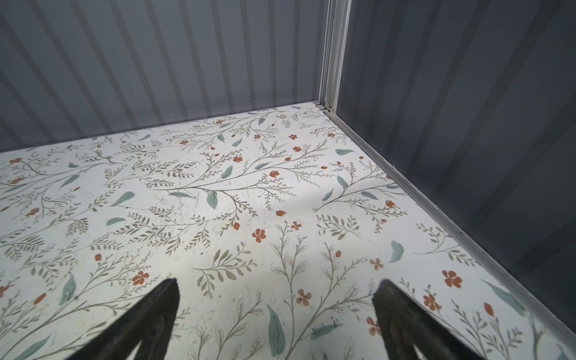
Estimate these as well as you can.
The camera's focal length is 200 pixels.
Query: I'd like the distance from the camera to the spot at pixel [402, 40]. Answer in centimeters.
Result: It's about 31.3 cm away.
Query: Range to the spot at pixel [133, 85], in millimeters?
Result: Depth: 427 mm.
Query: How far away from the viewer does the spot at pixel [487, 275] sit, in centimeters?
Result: Somewhere near 19.7 cm.
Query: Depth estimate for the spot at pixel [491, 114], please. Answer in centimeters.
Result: Roughly 22.5 cm.
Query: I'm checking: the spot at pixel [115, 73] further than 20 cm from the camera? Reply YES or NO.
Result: YES
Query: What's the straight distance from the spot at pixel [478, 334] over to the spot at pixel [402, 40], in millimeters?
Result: Straight line: 352 mm.
